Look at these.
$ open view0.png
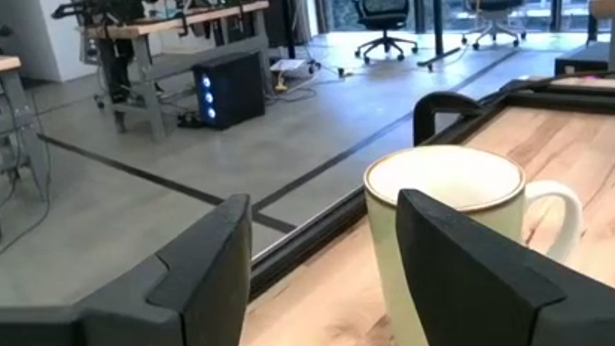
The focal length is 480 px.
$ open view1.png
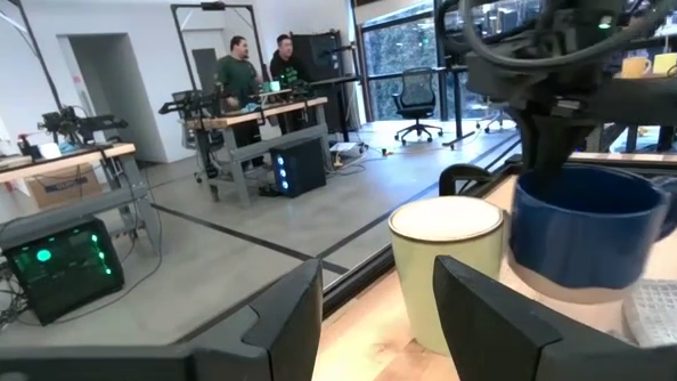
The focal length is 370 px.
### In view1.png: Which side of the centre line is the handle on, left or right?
right

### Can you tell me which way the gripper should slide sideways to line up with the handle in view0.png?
right

